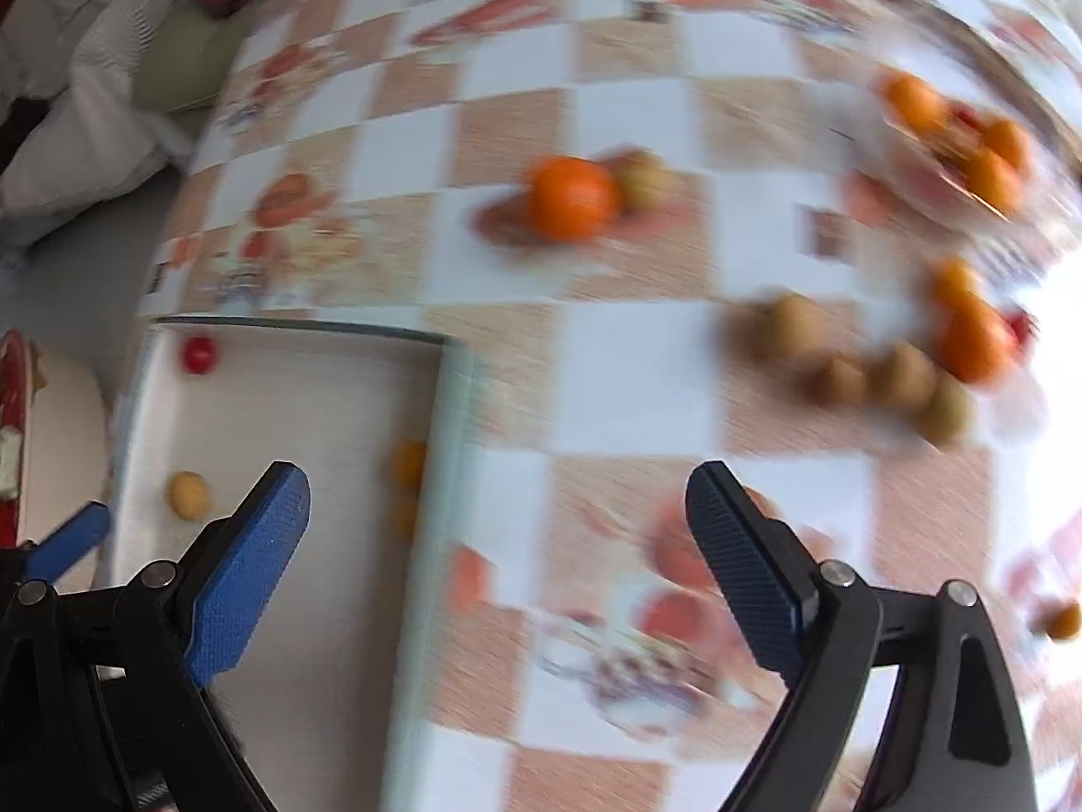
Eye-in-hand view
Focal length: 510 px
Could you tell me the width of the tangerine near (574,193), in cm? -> 4 centimetres
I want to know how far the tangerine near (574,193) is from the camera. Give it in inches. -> 8 inches
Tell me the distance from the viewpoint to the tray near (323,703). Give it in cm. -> 18 centimetres
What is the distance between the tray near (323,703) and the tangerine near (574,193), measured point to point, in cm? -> 25 centimetres
